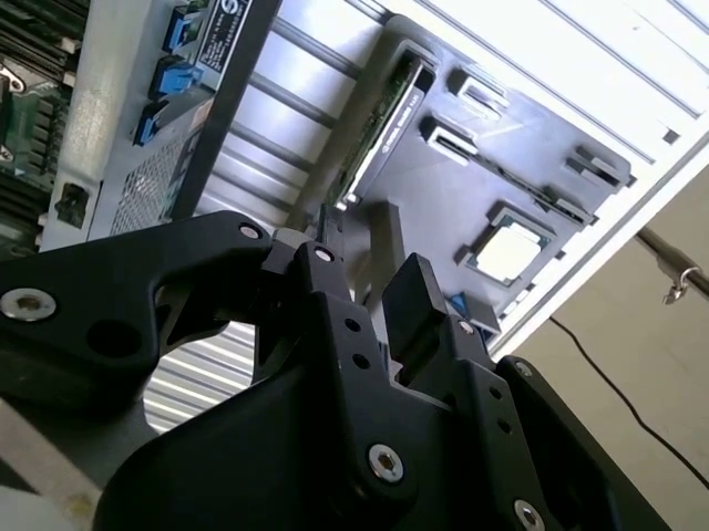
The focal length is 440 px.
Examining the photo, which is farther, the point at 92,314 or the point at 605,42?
the point at 605,42

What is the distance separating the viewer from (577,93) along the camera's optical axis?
310 millimetres

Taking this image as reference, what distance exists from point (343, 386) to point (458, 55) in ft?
0.937

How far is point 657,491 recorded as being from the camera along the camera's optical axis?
6.627 feet

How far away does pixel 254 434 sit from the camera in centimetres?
6.4

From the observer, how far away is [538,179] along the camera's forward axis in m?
0.338

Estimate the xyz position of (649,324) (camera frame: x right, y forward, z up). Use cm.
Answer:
(101.8, 149.1, -20.6)

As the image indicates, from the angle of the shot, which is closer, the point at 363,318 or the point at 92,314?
the point at 92,314

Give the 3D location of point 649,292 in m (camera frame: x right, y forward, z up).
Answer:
(0.969, 1.419, -0.091)

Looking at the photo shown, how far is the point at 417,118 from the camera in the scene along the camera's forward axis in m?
0.316

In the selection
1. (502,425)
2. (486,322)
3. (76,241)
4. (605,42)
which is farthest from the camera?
(486,322)

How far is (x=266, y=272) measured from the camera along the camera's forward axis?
0.343ft

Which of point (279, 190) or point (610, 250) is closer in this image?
point (279, 190)

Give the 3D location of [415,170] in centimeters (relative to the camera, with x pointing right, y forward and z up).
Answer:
(4.8, 33.7, 7.2)

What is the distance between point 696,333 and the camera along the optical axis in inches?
59.61

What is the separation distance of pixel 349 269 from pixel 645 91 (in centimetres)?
25.9

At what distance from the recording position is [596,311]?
1.457m

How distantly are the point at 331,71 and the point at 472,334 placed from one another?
24.6 centimetres

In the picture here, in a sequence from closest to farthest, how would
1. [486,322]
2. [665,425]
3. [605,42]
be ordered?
[605,42] < [486,322] < [665,425]

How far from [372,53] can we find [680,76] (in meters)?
0.217

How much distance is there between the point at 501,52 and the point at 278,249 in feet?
0.855

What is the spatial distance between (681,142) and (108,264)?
398 millimetres

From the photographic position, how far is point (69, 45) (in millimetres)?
261
